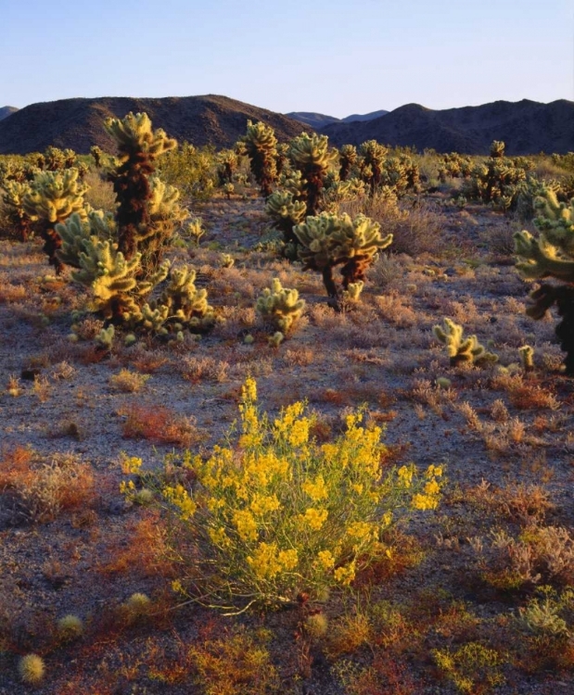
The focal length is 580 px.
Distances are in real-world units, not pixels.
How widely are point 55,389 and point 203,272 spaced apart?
7.45 metres

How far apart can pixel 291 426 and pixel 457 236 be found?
19168mm

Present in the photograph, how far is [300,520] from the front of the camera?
3.79 meters

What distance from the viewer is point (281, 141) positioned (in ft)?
235

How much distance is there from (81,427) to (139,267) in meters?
5.36

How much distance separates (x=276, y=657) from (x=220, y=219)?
2226 centimetres

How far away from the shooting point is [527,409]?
306 inches

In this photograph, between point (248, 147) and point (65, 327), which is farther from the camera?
point (248, 147)

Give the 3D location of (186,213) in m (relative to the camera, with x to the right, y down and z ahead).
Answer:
(-2.28, -3.06, 13.24)

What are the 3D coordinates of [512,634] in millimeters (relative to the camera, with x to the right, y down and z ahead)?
(1472, 1874, 3793)

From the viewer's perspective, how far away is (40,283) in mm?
14484

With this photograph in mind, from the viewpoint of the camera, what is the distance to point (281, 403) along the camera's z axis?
809 centimetres

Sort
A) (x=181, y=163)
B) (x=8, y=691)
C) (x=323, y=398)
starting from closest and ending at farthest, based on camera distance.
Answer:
(x=8, y=691), (x=323, y=398), (x=181, y=163)

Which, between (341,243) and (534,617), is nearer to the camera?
(534,617)

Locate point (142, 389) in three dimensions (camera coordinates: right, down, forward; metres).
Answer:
(-2.22, 0.65, 8.92)

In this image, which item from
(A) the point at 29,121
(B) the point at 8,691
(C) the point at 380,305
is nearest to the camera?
(B) the point at 8,691

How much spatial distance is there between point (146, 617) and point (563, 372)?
289 inches

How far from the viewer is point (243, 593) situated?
168 inches

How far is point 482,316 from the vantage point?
41.4 feet

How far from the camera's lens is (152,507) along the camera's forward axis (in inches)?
214

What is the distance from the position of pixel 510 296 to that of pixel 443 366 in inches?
229

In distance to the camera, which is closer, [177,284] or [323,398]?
[323,398]

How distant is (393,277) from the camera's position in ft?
50.5
